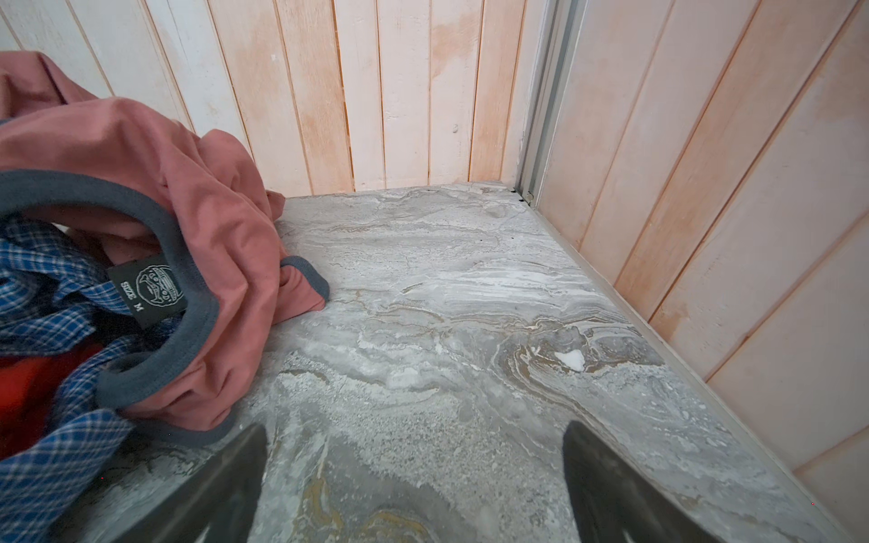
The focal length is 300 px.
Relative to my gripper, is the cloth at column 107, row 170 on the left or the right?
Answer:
left
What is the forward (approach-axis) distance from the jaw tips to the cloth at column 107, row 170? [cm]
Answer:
10.8
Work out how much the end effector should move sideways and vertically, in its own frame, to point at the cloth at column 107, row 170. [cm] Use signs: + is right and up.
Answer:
(-16.4, 5.7)
